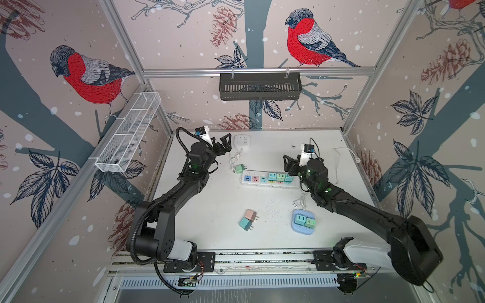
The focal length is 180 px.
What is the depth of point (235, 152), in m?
1.117
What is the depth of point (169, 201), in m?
0.488
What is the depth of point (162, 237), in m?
0.432
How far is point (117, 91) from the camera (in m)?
0.806
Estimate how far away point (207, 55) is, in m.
0.913
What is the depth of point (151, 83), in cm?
100.3
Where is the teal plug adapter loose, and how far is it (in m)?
(300, 219), 0.788 m
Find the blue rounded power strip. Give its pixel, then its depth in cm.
(302, 229), 80.6 cm
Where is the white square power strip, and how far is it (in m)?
(243, 140), 1.147 m
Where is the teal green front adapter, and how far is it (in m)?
(244, 223), 0.835 m
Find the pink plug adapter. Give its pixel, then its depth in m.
(250, 215), 0.858 m
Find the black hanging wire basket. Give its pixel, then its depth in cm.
(233, 86), 95.8 cm
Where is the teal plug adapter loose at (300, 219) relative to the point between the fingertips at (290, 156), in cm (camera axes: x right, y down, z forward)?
3.0, 27.1, -4.7
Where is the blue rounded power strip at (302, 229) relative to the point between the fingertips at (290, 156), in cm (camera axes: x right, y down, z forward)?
4.3, 32.0, -3.0
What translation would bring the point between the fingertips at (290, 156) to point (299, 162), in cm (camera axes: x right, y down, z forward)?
1.0, 2.2, -10.1
